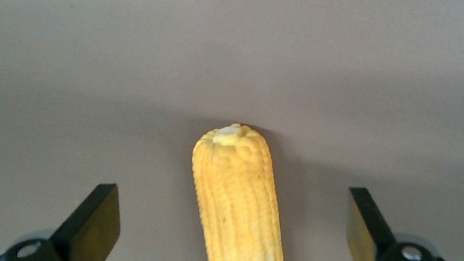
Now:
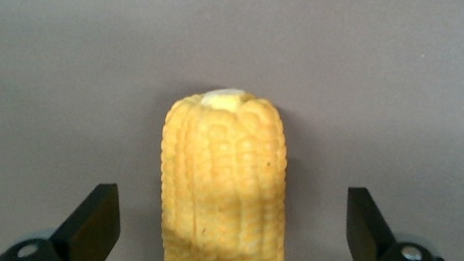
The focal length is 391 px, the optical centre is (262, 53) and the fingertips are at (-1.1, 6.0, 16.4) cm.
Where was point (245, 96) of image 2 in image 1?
[240, 132]
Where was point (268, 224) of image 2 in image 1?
[266, 231]
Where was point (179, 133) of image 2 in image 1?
[202, 162]
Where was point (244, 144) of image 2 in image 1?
[242, 167]
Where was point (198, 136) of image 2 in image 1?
[213, 165]
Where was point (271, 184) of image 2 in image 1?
[263, 197]
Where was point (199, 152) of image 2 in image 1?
[215, 175]
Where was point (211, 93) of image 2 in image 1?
[219, 132]
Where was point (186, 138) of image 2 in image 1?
[206, 166]
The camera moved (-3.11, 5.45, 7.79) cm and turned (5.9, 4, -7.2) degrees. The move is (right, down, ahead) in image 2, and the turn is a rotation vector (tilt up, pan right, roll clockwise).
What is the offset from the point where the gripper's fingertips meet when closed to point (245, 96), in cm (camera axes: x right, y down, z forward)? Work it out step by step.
Match in image 1: (240, 132)
Lens distortion: small
Corrected for the turn = (240, 132) rotated by (-5.9, -4, 7.2) degrees = (199, 170)
Disparity in y = 170 - 96 = 74 px
Pixels from centre = 170 - 53 = 117 px
Depth = (focal length * move down - pixels from centre * move ahead) / disparity = (391 * 5.45 - 117 * 7.79) / 74 = (2130.95 - 911.43) / 74 = 1219.52 / 74 = 16.5 cm
Right of the camera = (x - centre x) * depth / focal length = (245 - 262) * 16.5 / 391 = -0.7 cm
Down from the camera = (y - centre y) * depth / focal length = (96 - 53) * 16.5 / 391 = 1.8 cm
Offset = (right, down, depth) - fingertips = (-0.7, 1.8, 16.5) - (-1.1, 6.0, 16.4) = (0.4, -4.2, 0.1) cm
Between the fingers? no
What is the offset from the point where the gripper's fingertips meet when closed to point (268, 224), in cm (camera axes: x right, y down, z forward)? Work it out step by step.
Match in image 1: (266, 231)
Lens distortion: small
Corrected for the turn = (266, 231) rotated by (-5.9, -4, 7.2) degrees = (212, 280)
Disparity in x = 212 - 268 = -56 px
Pixels from centre = 212 - 262 = -50 px
Depth = (focal length * move right - pixels from centre * move ahead) / disparity = (391 * (-3.11) - (-50) * 7.79) / (-56) = (-1216.01 - (-389.5)) / (-56) = -826.51 / (-56) = 14.8 cm
Right of the camera = (x - centre x) * depth / focal length = (268 - 262) * 14.8 / 391 = 0.2 cm
Down from the camera = (y - centre y) * depth / focal length = (224 - 53) * 14.8 / 391 = 6.5 cm
Offset = (right, down, depth) - fingertips = (0.2, 6.5, 14.8) - (-1.1, 6.0, 16.4) = (1.3, 0.5, -1.6) cm
Between the fingers? yes
